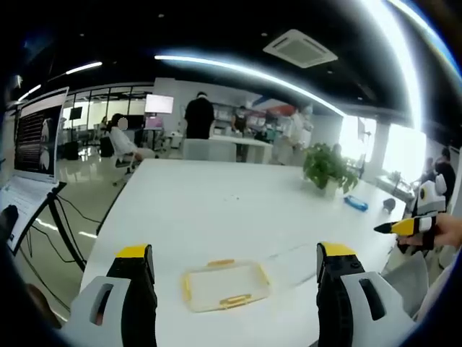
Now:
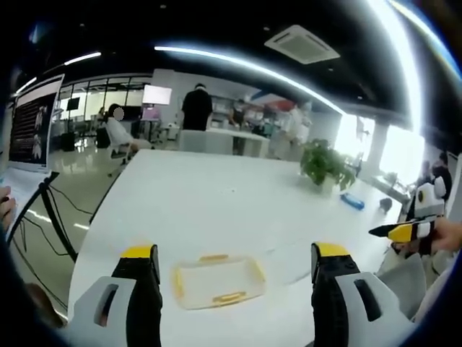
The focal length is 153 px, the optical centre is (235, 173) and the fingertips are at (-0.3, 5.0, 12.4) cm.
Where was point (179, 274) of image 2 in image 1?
[187, 279]
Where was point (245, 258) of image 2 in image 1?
[250, 262]
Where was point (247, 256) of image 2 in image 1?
[252, 260]
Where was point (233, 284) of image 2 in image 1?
[239, 287]
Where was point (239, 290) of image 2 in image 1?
[244, 293]
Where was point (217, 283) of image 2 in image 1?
[224, 287]
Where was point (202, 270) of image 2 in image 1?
[209, 274]
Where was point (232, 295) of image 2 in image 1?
[238, 297]
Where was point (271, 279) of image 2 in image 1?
[276, 282]
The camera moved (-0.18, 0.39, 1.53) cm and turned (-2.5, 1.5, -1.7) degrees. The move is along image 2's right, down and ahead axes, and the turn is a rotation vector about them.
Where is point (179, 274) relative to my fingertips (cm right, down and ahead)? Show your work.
In image 1: (187, 279)
Lens distortion: too large to triangulate
Estimated depth ~ 24.3 cm
Right of the camera ~ -11.2 cm
Down from the camera ~ 20.2 cm
From the fingertips = (right, down, depth) - fingertips = (-11.2, 20.2, 24.3) - (-0.3, 5.0, 12.4) = (-10.9, 15.2, 11.9) cm
Between the fingers? no
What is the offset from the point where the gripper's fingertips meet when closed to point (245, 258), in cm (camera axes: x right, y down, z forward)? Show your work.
In image 1: (250, 262)
Lens distortion: too large to triangulate
Estimated depth ~ 32.1 cm
Right of the camera ~ 2.5 cm
Down from the camera ~ 20.0 cm
From the fingertips = (right, down, depth) - fingertips = (2.5, 20.0, 32.1) - (-0.3, 5.0, 12.4) = (2.8, 15.0, 19.7) cm
Between the fingers? no
